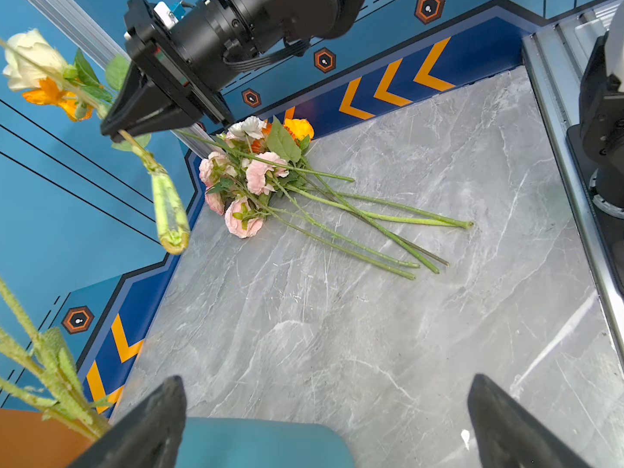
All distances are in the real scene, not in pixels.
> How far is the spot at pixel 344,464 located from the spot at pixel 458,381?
13.3 cm.
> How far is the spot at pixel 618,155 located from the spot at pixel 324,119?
54.8 cm.
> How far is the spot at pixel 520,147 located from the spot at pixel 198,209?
71.9 cm.
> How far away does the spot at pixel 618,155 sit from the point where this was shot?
19.3 cm.
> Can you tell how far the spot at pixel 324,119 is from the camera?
66.9 cm.
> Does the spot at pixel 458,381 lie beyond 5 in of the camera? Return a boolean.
True
